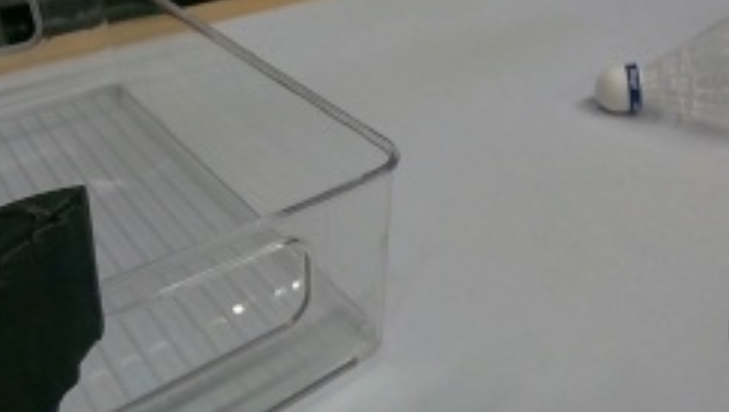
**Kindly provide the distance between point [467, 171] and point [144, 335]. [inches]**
6.8

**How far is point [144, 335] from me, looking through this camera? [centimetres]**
21.1

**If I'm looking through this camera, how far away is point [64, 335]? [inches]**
3.2

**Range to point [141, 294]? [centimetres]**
14.6

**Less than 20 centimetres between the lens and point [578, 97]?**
No

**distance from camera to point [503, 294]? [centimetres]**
25.1

